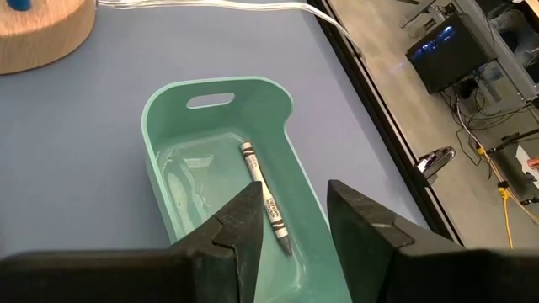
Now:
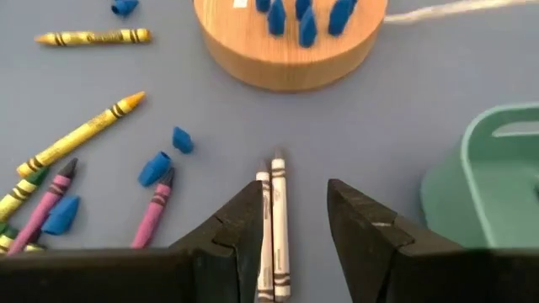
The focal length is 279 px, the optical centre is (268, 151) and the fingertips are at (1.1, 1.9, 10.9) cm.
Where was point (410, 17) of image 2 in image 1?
[126, 2]
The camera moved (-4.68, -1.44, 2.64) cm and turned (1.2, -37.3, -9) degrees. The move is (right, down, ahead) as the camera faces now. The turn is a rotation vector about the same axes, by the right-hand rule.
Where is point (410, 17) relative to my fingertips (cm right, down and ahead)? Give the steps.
In image 1: (126, 2)
Lens distortion: small
With the camera's turn undone = (126, 2) rotated by (-1.2, 37.3, 9) degrees = (341, 15)
Disparity in x = 341 - 410 = -69 px
Pixels from centre = 341 - 268 = 73 px
Depth = (focal length * move right - pixels from centre * move ahead) / disparity = (279 * (-4.68) - 73 * 2.64) / (-69) = (-1305.72 - 192.72) / (-69) = -1498.44 / (-69) = 21.7 cm
Right of the camera ≈ 11.2 cm
Down from the camera ≈ -10.6 cm
From the fingertips = (right, down, depth) - fingertips = (11.2, -10.6, 21.7) - (1.1, 1.9, 10.9) = (10.1, -12.5, 10.8) cm
Between the fingers? no
